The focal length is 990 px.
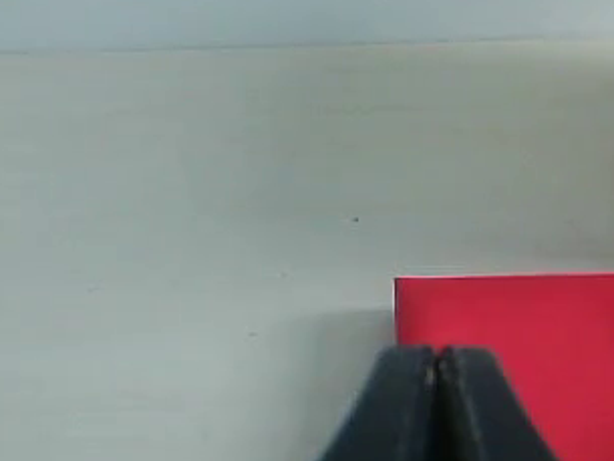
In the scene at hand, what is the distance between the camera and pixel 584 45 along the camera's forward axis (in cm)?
67.8

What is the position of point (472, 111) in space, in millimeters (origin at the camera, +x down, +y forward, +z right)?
(-74, 606, 102)

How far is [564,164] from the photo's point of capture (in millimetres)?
543

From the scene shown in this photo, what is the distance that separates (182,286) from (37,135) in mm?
202

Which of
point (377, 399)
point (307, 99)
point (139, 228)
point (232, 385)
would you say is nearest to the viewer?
point (377, 399)

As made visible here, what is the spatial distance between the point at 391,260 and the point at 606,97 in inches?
8.64

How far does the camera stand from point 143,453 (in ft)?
1.29

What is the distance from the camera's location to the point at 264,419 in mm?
399

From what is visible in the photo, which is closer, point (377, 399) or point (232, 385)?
point (377, 399)

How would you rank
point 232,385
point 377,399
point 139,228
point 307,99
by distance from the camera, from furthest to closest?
point 307,99, point 139,228, point 232,385, point 377,399

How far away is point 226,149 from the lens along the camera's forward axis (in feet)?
1.95

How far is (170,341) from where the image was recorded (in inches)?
17.57

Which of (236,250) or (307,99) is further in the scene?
(307,99)

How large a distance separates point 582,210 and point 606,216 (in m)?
0.01

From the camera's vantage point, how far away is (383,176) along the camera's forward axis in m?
0.55

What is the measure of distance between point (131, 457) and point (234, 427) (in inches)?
1.51

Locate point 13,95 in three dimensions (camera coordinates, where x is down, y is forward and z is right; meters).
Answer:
(-0.090, 0.684, -0.192)

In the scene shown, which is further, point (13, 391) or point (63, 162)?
point (63, 162)

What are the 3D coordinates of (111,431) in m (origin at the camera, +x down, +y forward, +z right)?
(0.077, 0.404, -0.074)

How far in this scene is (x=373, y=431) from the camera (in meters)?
0.10

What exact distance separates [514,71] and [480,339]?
0.958 feet

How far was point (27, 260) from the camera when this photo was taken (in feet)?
1.68

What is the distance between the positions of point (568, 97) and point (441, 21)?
13.2 centimetres
